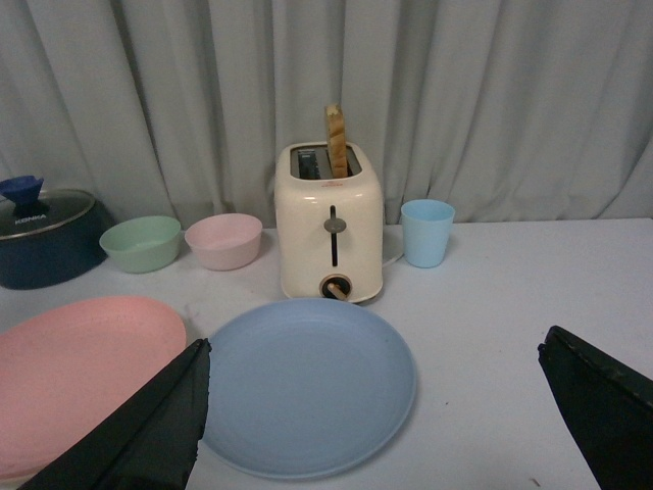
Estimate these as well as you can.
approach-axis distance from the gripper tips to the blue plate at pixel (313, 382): 22.1 cm
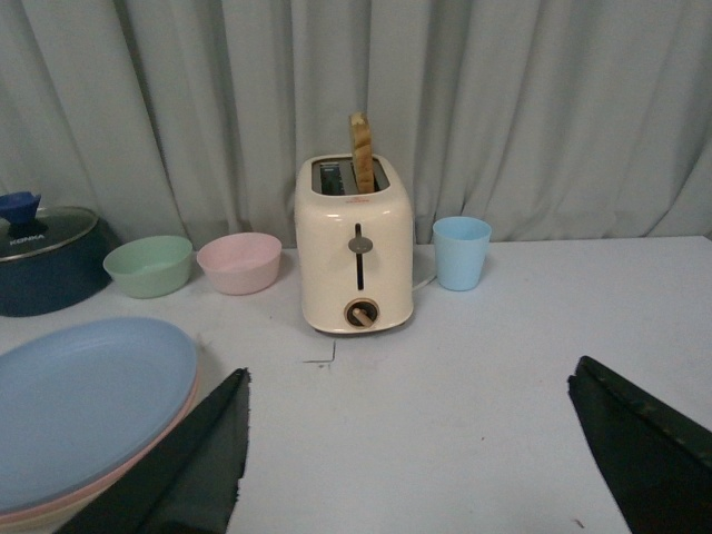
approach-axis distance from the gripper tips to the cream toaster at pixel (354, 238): 32.2 cm
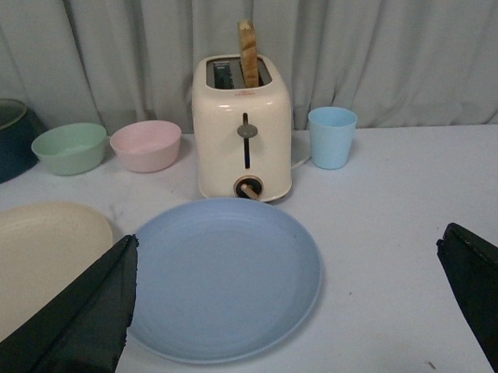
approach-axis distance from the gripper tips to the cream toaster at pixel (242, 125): 33.0 cm
